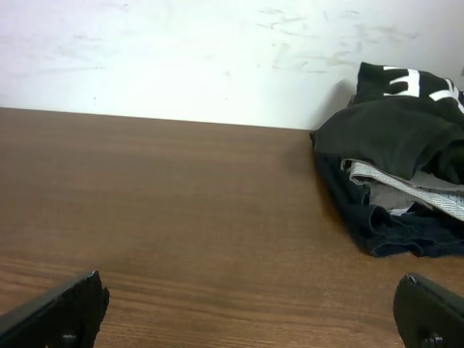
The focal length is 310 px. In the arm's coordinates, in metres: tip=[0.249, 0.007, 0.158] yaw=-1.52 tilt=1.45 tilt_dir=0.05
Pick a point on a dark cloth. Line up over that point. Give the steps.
Dark cloth: pixel (422, 232)
Spot straight below the gripper: below the image
Offset right in the image ≈ 0.195 m
Offset up in the image ≈ 0.197 m
Image right, in the arm's axes = (cos(yaw), sin(yaw)) = (cos(-1.52), sin(-1.52)) = (0.051, -0.999)
Image up, in the arm's axes = (-sin(yaw), cos(yaw)) = (0.999, 0.051)
Move = offset right × image right + offset up × image up = 0.195 × (0.051, -0.999) + 0.197 × (0.999, 0.051) = (0.207, -0.185) m
Goal = tip + move = (0.249, 0.007) + (0.207, -0.185) = (0.456, -0.178) m
Length of the move = √(0.207² + (-0.185)²) = 0.278 m
Already lined up (within 0.02 m)? 0.278 ≥ 0.02, so no
